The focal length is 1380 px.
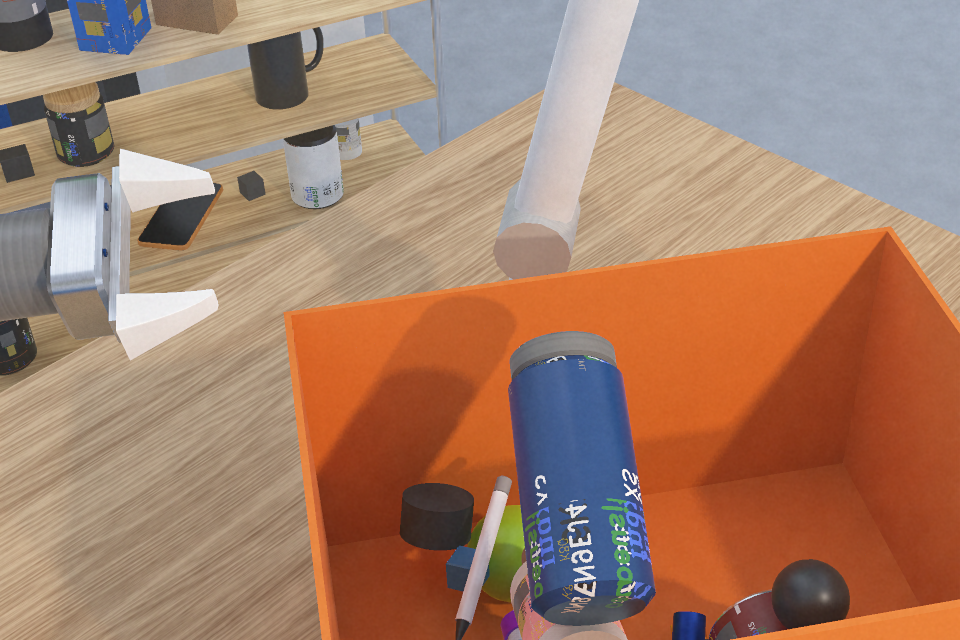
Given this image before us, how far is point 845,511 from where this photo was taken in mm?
1003

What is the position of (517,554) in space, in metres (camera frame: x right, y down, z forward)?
(0.025, 0.155, 0.907)

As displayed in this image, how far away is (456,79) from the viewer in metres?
3.06

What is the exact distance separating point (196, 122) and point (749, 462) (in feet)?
3.49

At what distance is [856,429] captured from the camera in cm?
100.4

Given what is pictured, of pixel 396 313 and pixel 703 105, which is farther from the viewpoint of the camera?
pixel 703 105

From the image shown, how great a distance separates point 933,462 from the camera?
88.2cm

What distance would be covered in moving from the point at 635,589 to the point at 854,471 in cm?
37.2

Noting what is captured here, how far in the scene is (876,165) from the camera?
2.75 meters

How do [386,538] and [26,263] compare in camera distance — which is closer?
[26,263]

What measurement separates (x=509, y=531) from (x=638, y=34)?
244.3 centimetres

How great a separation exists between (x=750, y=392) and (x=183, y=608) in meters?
0.43

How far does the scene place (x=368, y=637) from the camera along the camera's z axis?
36.65 inches

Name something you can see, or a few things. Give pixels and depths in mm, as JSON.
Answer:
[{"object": "cap", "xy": [436, 516], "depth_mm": 904}, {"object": "jar", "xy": [578, 481], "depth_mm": 722}]

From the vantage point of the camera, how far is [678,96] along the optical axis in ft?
9.76

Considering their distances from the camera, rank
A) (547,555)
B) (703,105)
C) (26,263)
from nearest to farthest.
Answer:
(547,555)
(26,263)
(703,105)

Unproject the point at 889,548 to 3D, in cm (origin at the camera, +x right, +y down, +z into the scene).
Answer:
(29.0, 16.2, 97.4)

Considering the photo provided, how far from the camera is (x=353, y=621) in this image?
942mm
